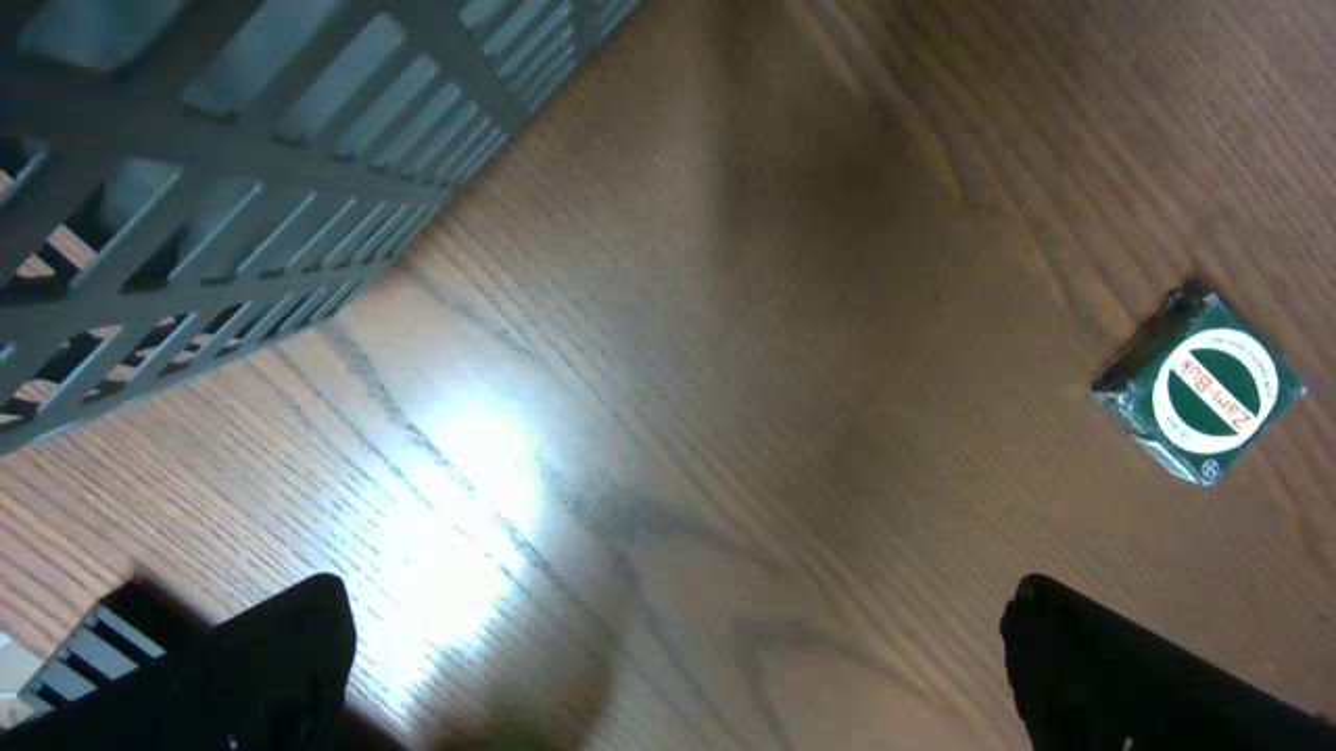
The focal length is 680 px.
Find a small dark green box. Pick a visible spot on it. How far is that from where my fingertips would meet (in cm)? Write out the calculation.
Where the fingertips would meet: pixel (666, 616), depth ≈ 9.5 cm
Small dark green box: pixel (1195, 386), depth ≈ 29.8 cm
Forward = object depth - fingertip depth = 29.8 - 9.5 = 20.3 cm
Right of the fingertips ≈ 23.3 cm
Down from the fingertips ≈ -2.9 cm
Total distance = √(forward² + right² + down²) = √(20.3² + 23.3² + (-2.9)²) = 31.0 cm
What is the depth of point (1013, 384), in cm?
32.1
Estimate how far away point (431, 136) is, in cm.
18.0
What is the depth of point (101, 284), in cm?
11.2
